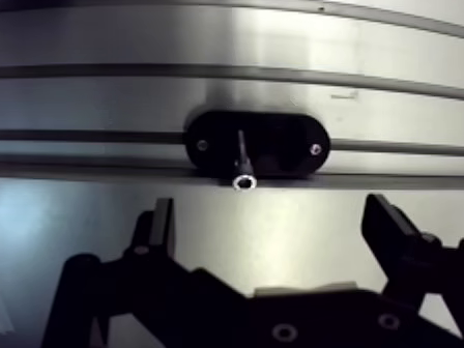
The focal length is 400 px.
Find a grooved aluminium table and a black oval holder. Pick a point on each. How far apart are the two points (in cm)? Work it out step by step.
Grooved aluminium table: at (178, 36), depth ≈ 25.4 cm
Black oval holder: at (286, 141), depth ≈ 27.4 cm
Difference in the image plane ≈ 10.1 cm
Depth difference = 27.4 − 25.4 = 2.0 cm
Straight-line distance = √(difference in the image plane² + depth difference²) = √(10.1² + 2.0²) = 10.3 cm
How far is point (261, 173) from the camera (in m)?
0.283
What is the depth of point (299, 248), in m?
0.317
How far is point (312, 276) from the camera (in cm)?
33.1
